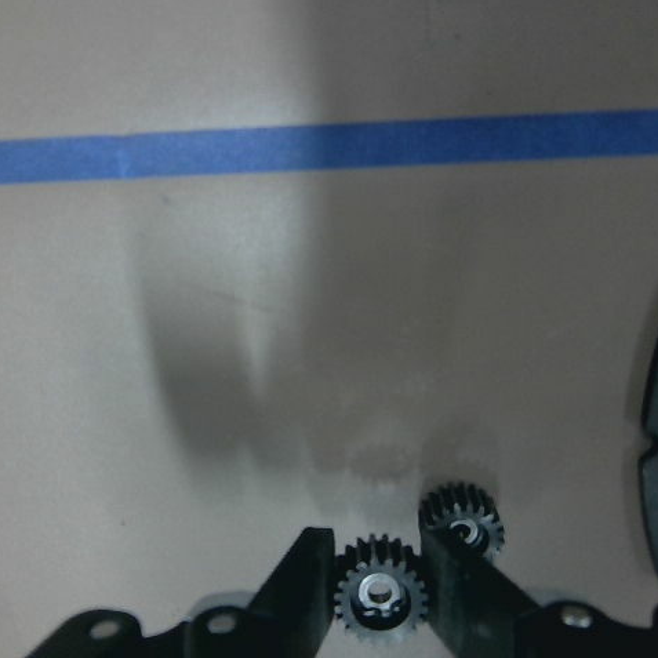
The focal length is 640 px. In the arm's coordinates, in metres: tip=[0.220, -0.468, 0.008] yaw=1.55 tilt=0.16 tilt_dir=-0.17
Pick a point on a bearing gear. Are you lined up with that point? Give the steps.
Bearing gear: at (462, 506)
Going straight down, the gripper lands at: (376, 558)
Offset right in the image: about 0.023 m
Offset up in the image: about 0.008 m
Image right, in the arm's axes = (cos(yaw), sin(yaw)) = (cos(1.55), sin(1.55)) = (0.021, 1.000)
Image up, in the arm's axes = (-sin(yaw), cos(yaw)) = (-1.000, 0.021)
Move = offset right * image right + offset up * image up = 0.023 * (0.021, 1.000) + 0.008 * (-1.000, 0.021) = (-0.008, 0.023) m
Goal = tip + move = (0.220, -0.468) + (-0.008, 0.023) = (0.212, -0.445) m
Distance to move = sqrt((-0.008)^2 + 0.023^2) = 0.024 m
Lined up (within 0.02 m)? 0.024 >= 0.02, so no
